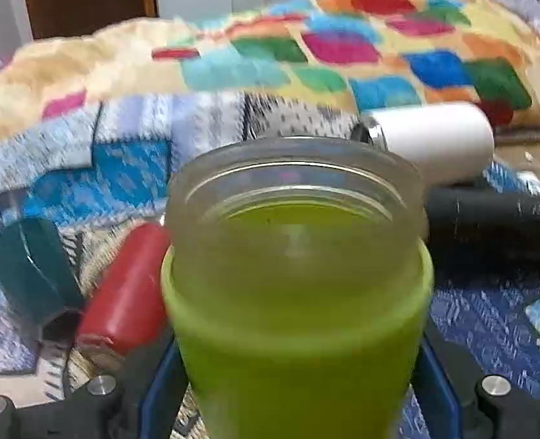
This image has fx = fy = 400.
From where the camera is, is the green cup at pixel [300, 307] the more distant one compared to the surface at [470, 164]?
Nope
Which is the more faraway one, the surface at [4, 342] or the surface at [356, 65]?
The surface at [356, 65]
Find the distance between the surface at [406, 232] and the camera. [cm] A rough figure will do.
About 7 centimetres
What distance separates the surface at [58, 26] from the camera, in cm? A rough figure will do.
About 224 centimetres
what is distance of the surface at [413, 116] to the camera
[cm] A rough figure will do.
About 35 centimetres
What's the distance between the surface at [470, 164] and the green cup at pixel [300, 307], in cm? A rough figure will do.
About 35 centimetres
